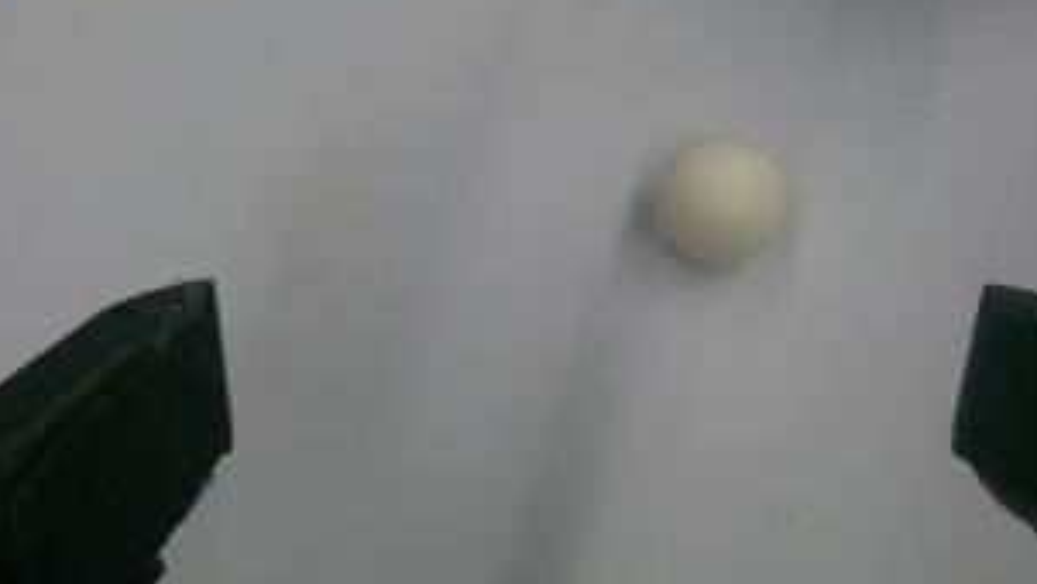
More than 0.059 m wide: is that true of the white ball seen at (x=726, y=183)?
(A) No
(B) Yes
(A) No
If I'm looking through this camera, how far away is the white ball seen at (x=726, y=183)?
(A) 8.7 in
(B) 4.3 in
(A) 8.7 in
